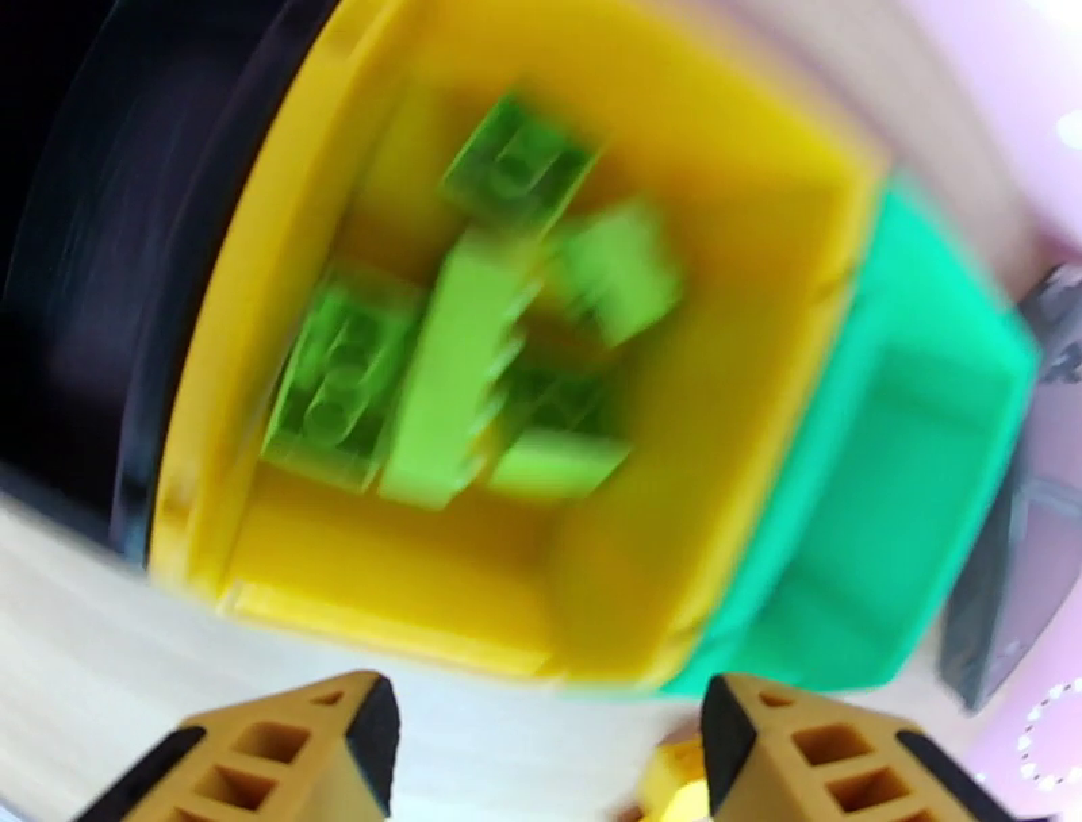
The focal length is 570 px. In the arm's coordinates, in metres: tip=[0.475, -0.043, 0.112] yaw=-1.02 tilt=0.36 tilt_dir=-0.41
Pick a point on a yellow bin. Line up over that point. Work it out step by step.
Yellow bin: pixel (394, 617)
Going straight down, the gripper lands at: (458, 492)
Error right in the picture ≈ -0.026 m
Error up in the picture ≈ -0.019 m
Picture right, in the arm's axes = (cos(yaw), sin(yaw)) = (cos(-1.02), sin(-1.02)) = (0.523, -0.852)
Picture up, in the arm's axes = (-sin(yaw), cos(yaw)) = (0.852, 0.523)
Move = error right × picture right + error up × picture up = -0.026 × (0.523, -0.852) + (-0.019) × (0.852, 0.523) = (-0.030, 0.012) m
New position = tip + move = (0.475, -0.043) + (-0.030, 0.012) = (0.445, -0.031) m
Distance to move = √((-0.030)² + 0.012²) = 0.032 m
Lined up to begin with (within 0.02 m)? 0.032 ≥ 0.02, so no
